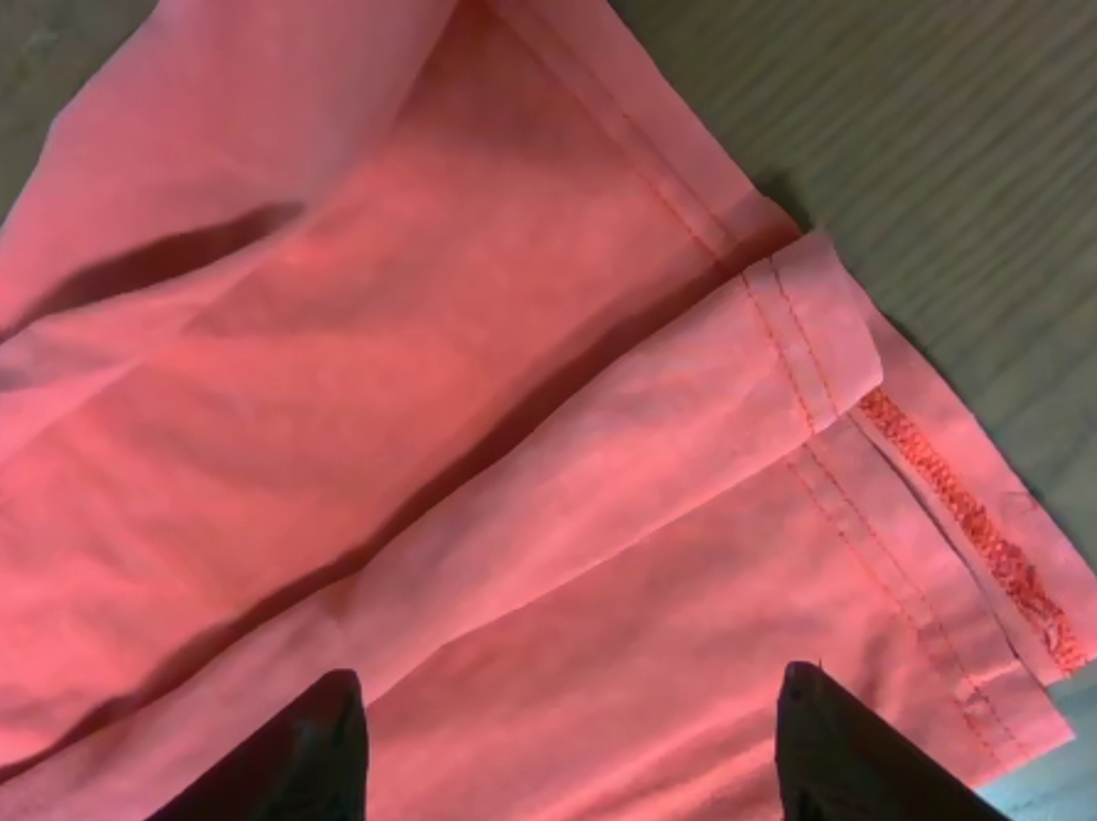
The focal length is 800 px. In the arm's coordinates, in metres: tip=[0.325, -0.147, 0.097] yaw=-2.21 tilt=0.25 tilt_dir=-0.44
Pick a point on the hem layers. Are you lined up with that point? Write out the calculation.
Hem layers: pixel (960, 500)
Where the gripper would land: (589, 500)
Offset right in the image ≈ 0.092 m
Offset up in the image ≈ 0.002 m
Image right, in the arm's axes = (cos(yaw), sin(yaw)) = (cos(-2.21), sin(-2.21)) = (-0.597, -0.803)
Image up, in the arm's axes = (-sin(yaw), cos(yaw)) = (0.803, -0.597)
Move = offset right · image right + offset up · image up = 0.092 · (-0.597, -0.803) + 0.002 · (0.803, -0.597) = (-0.053, -0.075) m
Goal = tip + move = (0.325, -0.147) + (-0.053, -0.075) = (0.272, -0.222) m
Distance to move = √((-0.053)² + (-0.075)²) = 0.092 m
Lined up (within 0.02 m)? 0.092 ≥ 0.02, so no
